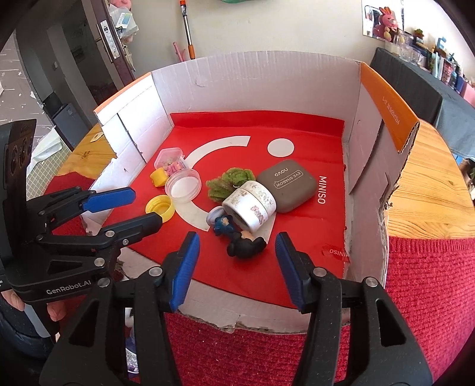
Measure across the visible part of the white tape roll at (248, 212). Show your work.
Real size: about 3.3 cm
Edges: (231, 194), (260, 226)
Apparent size = sqrt((260 - 231)^2 + (226 - 194)^2) = 43 px
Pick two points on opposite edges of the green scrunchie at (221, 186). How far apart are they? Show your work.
Real size: about 4.6 cm
Edges: (208, 195), (251, 171)
Apparent size = sqrt((251 - 208)^2 + (195 - 171)^2) = 49 px
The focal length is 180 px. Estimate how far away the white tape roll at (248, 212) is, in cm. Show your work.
Distance from the camera = focal length * real size / apparent size = 180 * 3.3 / 43 = 13.8 cm
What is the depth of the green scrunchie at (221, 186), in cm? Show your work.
Distance from the camera = focal length * real size / apparent size = 180 * 4.6 / 49 = 16.9 cm
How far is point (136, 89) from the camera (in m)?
0.196
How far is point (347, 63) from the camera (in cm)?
12.9
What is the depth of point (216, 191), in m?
0.166
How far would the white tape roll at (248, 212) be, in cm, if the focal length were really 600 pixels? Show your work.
Distance from the camera = focal length * real size / apparent size = 600 * 3.3 / 43 = 46.0 cm
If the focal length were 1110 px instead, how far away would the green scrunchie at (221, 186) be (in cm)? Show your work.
Distance from the camera = focal length * real size / apparent size = 1110 * 4.6 / 49 = 104.2 cm
